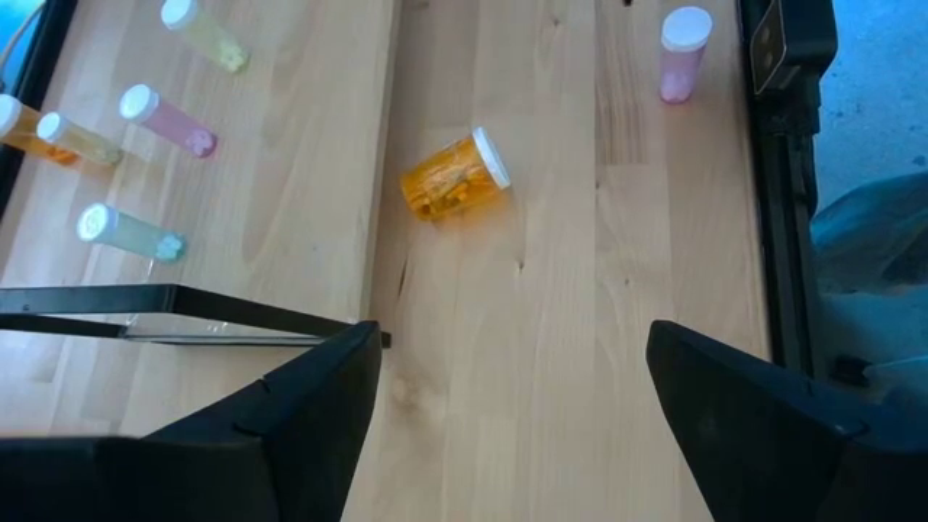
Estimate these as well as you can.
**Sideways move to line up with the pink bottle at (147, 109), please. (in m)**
My estimate is 0.234 metres to the left.

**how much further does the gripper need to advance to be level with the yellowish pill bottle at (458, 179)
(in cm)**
Roughly 21.8 centimetres.

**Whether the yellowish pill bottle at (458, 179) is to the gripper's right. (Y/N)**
N

